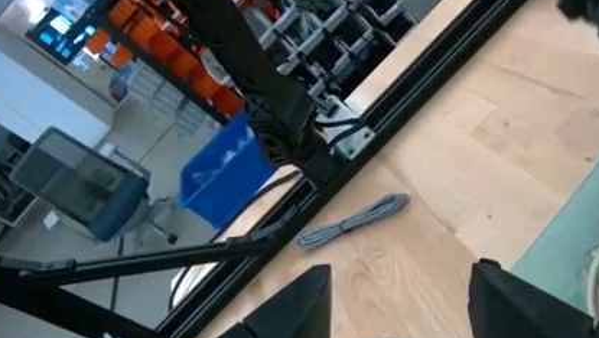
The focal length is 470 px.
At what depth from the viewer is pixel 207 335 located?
0.669 metres

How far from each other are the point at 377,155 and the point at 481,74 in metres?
0.171

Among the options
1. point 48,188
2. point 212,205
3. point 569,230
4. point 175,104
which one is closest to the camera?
point 569,230

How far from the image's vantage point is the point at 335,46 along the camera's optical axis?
2.264 metres

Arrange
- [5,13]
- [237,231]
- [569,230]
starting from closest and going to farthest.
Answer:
[569,230], [237,231], [5,13]

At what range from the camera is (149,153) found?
4.437 metres

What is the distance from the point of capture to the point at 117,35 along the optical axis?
8.052ft

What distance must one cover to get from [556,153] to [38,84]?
5605 millimetres

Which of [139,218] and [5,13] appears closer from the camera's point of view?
[139,218]

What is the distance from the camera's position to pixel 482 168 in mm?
481

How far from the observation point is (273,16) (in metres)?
2.197

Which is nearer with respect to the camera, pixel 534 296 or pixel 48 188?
pixel 534 296

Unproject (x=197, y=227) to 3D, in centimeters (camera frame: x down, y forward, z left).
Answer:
(37.3, 301.3, 63.3)

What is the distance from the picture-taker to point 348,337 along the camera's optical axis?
47.6 cm

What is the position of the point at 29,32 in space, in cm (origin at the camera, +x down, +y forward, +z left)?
(-135.9, 512.1, 269.0)

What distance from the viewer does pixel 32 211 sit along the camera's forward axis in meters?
5.444

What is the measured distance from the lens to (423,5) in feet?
8.962

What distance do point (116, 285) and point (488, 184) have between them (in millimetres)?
3543

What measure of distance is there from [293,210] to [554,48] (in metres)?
0.387

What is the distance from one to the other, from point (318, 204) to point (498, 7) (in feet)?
1.173

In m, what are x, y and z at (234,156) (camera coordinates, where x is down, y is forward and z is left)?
(-0.055, 2.309, 0.303)

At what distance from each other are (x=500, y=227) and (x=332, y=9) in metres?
1.948
